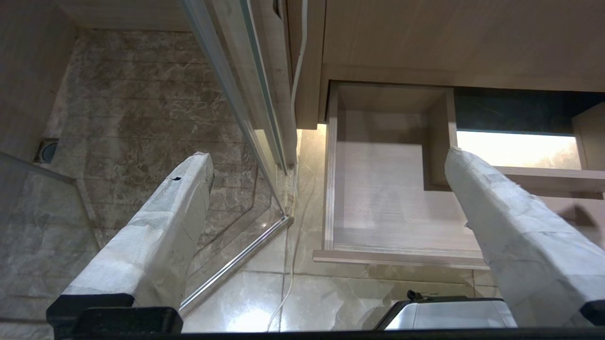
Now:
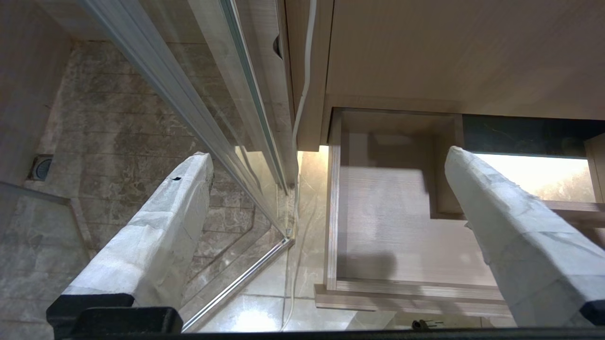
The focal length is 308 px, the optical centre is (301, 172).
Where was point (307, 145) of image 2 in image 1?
[305, 123]
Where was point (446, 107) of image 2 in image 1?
[437, 78]
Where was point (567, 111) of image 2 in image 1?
[552, 82]
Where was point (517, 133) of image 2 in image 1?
[507, 111]
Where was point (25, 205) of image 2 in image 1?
[32, 186]
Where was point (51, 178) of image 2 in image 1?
[57, 160]
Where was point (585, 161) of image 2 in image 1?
[572, 137]
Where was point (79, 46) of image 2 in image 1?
[83, 35]
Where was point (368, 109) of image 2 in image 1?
[363, 83]
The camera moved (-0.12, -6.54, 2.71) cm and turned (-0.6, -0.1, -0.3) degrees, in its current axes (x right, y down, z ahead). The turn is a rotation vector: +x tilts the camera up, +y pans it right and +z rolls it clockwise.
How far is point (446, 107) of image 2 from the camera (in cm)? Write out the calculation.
In image 1: (437, 78)
Lens distortion: small
Without the rotation = (437, 78) rotated by (0.6, 0.1, 0.3) degrees = (439, 75)
Shift in y = 75 − 107 = -32 px
Pixels from centre = 75 − 172 = -97 px
Depth = (focal length × move down − pixels from centre × move ahead) ÷ shift = (308 × (-6.54) − (-97) × 2.71) ÷ (-32) = (-2014.32 − (-262.87)) ÷ (-32) = -1751.45 ÷ (-32) = 54.7 cm
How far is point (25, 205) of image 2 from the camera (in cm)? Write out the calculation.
In image 1: (32, 186)
Lens distortion: small
Without the rotation = (32, 186) rotated by (0.6, 0.1, 0.3) degrees = (33, 181)
Shift in y = 181 − 205 = -24 px
Pixels from centre = 181 − 172 = 9 px
Depth = (focal length × move down − pixels from centre × move ahead) ÷ shift = (308 × (-6.54) − 9 × 2.71) ÷ (-24) = (-2014.32 − 24.39) ÷ (-24) = -2038.71 ÷ (-24) = 84.9 cm
